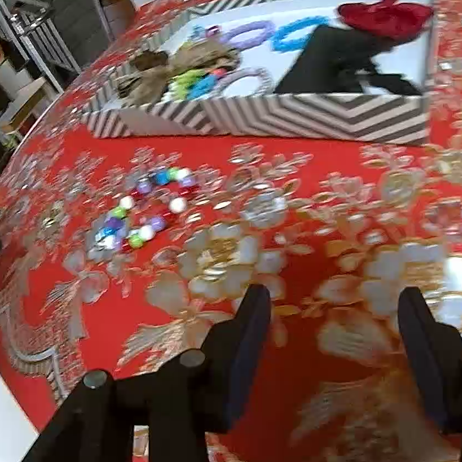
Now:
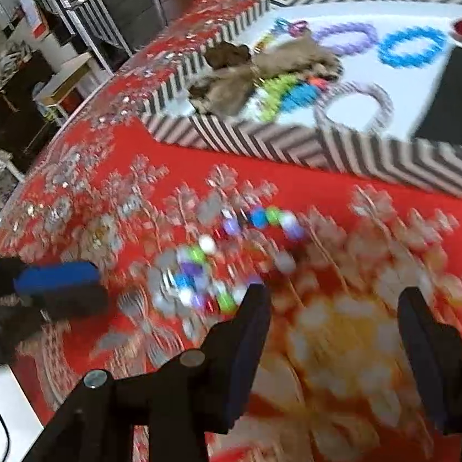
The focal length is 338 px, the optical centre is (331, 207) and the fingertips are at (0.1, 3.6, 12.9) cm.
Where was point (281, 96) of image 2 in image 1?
[188, 87]
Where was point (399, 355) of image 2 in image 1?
[255, 261]
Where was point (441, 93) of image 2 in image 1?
[299, 60]
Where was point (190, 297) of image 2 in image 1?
[112, 242]
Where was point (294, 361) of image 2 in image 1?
[181, 276]
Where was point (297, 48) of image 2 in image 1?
[203, 47]
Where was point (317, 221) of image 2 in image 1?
[205, 172]
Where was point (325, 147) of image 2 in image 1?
[207, 114]
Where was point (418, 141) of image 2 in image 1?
[264, 94]
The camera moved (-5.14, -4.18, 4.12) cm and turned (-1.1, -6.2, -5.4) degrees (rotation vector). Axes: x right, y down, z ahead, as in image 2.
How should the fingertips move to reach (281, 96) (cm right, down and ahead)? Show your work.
Same point in image 1: (188, 87)
Lens distortion: too large to triangulate
Estimated depth ≈ 24.6 cm
Right of the camera ≈ -3.8 cm
Down from the camera ≈ -8.4 cm
Offset = (right, down, depth) − fingertips = (-3.8, -8.4, 24.6) − (0.1, 3.6, 12.9) = (-3.9, -12.0, 11.7) cm
Between the fingers? no
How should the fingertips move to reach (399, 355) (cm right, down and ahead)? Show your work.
Same point in image 1: (255, 261)
Lens distortion: too large to triangulate
Estimated depth ≈ 13.2 cm
Right of the camera ≈ 2.9 cm
Down from the camera ≈ 6.3 cm
Offset = (right, down, depth) − fingertips = (2.9, 6.3, 13.2) − (0.1, 3.6, 12.9) = (2.8, 2.7, 0.3) cm
Between the fingers? no
